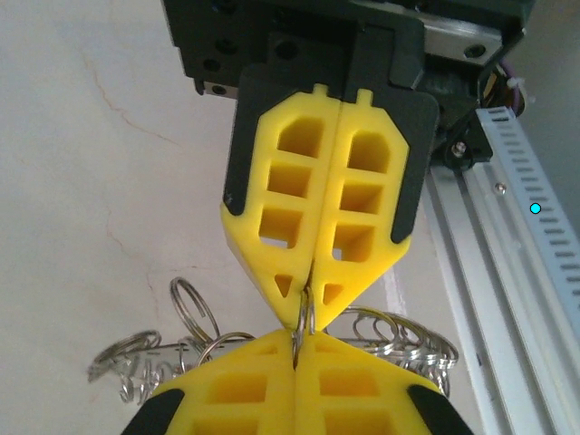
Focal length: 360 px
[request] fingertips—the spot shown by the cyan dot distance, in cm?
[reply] about 31.5 centimetres
